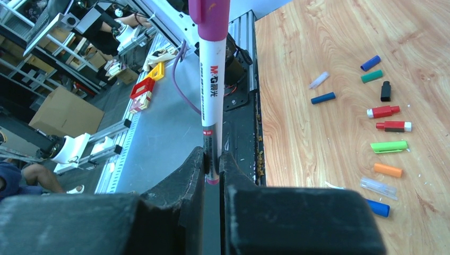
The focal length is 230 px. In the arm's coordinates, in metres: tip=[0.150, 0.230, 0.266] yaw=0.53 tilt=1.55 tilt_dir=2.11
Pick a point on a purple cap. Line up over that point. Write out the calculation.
Purple cap: at (208, 10)
Where the gripper would land: (316, 234)
Offset right in the picture ≈ 0.052 m (as if seen from straight overhead; perspective puts the point's pixel left of the landing spot)
Offset up in the picture ≈ -0.005 m (as if seen from straight overhead; perspective puts the point's pixel above the landing spot)
Picture right, in the arm's axes = (cos(yaw), sin(yaw)) = (cos(0.53), sin(0.53)) = (0.863, 0.506)
Picture up, in the arm's axes = (-sin(yaw), cos(yaw)) = (-0.506, 0.863)
Move = offset right × picture right + offset up × picture up = 0.052 × (0.863, 0.506) + (-0.005) × (-0.506, 0.863) = (0.047, 0.022) m
New position = tip + move = (0.150, 0.230) + (0.047, 0.022) = (0.197, 0.252) m
Distance to move = √(0.047² + 0.022²) = 0.052 m
Already lined up (within 0.02 m)? 0.052 ≥ 0.02, so no
